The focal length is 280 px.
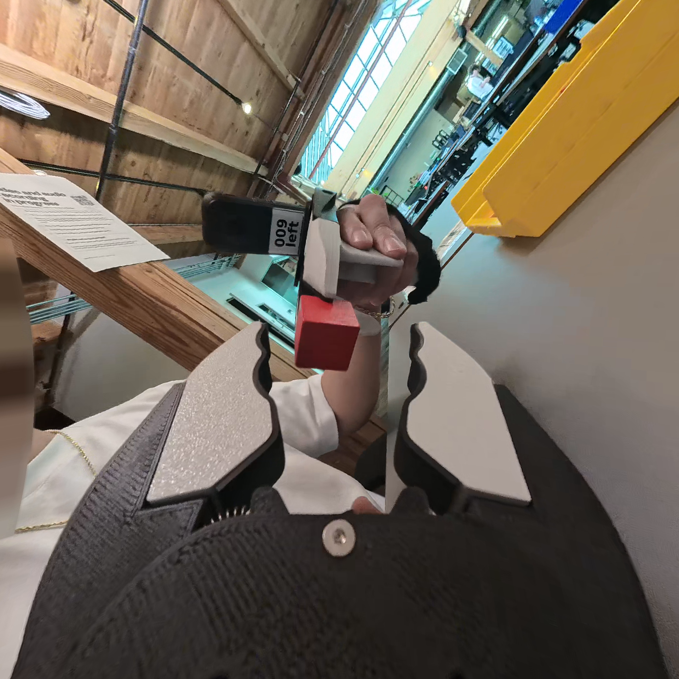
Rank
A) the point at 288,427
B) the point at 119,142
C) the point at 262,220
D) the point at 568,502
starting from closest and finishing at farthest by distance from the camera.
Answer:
the point at 568,502, the point at 262,220, the point at 288,427, the point at 119,142

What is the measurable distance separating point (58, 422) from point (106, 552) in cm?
508.8

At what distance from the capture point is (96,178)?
273.0cm

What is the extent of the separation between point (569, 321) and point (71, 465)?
1.482 ft

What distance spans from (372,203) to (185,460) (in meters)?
0.19

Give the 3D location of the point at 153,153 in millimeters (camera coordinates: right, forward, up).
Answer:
(-2044, 3134, 2048)

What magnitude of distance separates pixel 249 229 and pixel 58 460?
0.881 feet

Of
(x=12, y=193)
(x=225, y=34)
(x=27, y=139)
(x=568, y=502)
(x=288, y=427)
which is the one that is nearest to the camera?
(x=568, y=502)

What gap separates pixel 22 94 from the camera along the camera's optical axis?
1.63m

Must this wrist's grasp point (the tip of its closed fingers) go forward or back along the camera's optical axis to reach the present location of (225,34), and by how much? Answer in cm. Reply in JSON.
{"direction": "forward", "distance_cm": 278.4}

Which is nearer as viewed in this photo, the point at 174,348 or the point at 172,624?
the point at 172,624

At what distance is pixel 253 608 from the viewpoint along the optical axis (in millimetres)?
42

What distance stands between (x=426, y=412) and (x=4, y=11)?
3.23 m

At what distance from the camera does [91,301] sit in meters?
0.88

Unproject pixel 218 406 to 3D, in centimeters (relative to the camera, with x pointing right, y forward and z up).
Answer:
(-3.5, 8.1, -1.9)

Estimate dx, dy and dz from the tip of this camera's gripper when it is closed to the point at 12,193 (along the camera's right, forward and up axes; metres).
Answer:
(-0.919, 0.655, 0.402)

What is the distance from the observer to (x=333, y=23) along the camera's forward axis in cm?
391.5

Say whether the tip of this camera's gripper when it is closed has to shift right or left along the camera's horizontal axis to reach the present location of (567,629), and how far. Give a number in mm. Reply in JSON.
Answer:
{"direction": "right", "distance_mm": 32}

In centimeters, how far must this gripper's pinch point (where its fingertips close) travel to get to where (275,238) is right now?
14.7

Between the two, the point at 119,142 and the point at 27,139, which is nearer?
the point at 27,139

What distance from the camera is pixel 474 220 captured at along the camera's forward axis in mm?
518

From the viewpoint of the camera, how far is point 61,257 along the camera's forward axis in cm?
82.2

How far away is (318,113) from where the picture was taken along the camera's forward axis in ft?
14.56

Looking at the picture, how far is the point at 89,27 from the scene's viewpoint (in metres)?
2.04

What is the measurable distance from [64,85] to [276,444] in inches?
122.58

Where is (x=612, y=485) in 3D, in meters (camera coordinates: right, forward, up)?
(0.139, 0.145, -0.074)
